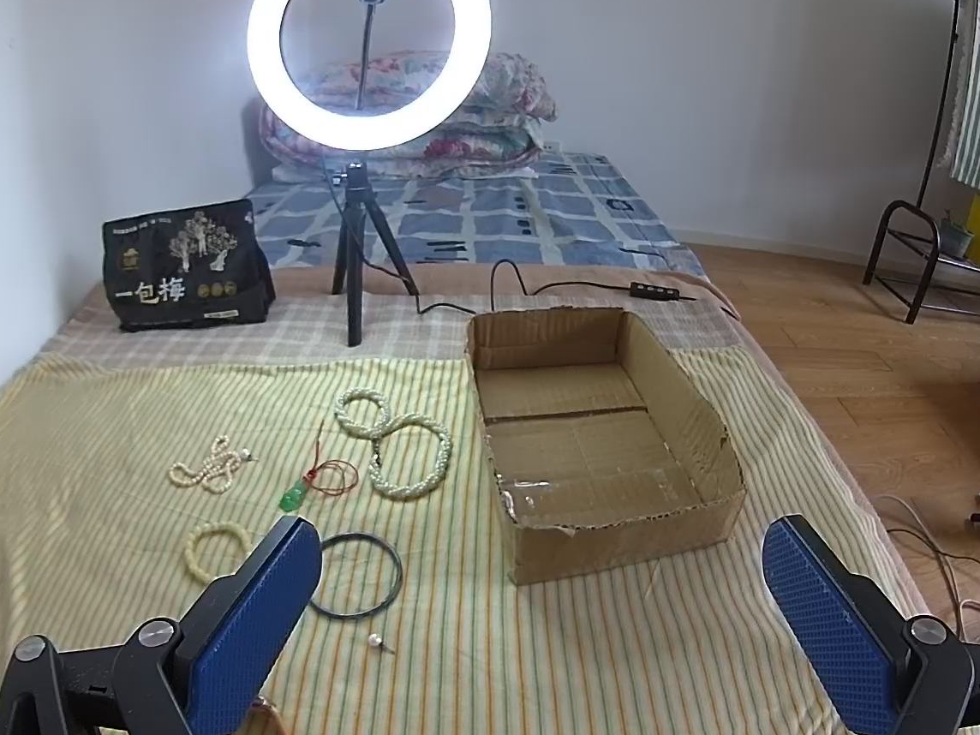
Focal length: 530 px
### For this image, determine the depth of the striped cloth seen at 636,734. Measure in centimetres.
24.2 centimetres

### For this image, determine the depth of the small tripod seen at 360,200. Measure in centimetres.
54.9 centimetres

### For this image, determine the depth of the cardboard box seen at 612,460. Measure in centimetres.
42.7 centimetres

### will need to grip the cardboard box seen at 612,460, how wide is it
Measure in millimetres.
186 millimetres

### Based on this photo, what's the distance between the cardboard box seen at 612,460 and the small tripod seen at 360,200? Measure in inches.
15.4 inches

